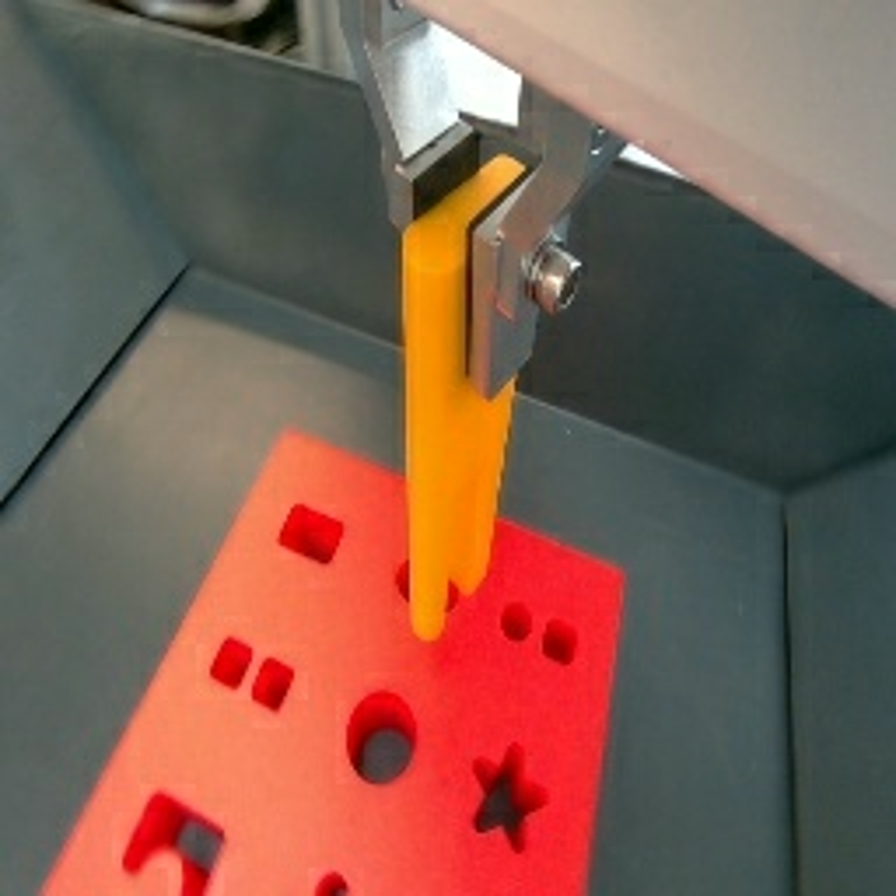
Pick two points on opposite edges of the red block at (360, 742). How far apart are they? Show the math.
Physical size ≈ 22.8 cm
Edges: (164, 659), (590, 839)
Size in pixels = √((590 - 164)² + (839 - 659)²) = 462 px
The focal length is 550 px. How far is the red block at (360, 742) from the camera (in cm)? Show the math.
Distance = focal length · physical size / size in pixels = 550 · 22.8 / 462 = 27.1 cm
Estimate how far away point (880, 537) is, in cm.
34.9
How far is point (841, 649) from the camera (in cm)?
33.2
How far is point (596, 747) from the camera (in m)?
0.280
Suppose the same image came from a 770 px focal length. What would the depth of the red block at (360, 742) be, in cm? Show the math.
Distance = focal length · physical size / size in pixels = 770 · 22.8 / 462 = 38.0 cm
